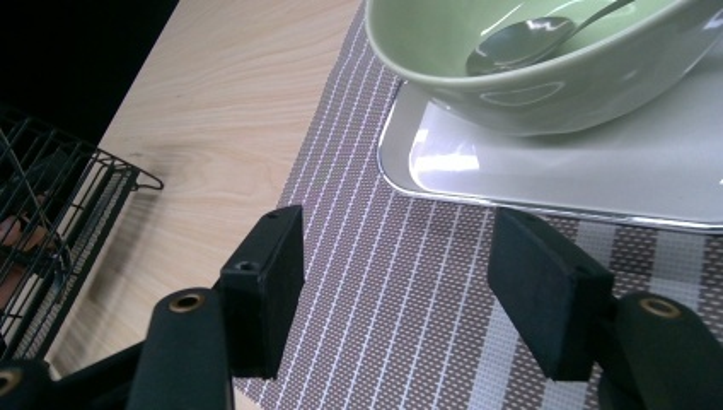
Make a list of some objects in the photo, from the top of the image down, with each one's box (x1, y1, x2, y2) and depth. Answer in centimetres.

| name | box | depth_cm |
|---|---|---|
| metal spoon | [467, 0, 633, 75] | 15.9 |
| green bowl | [365, 0, 723, 135] | 9.1 |
| gray woven placemat | [235, 5, 723, 410] | 16.4 |
| white tray | [379, 43, 723, 234] | 12.5 |

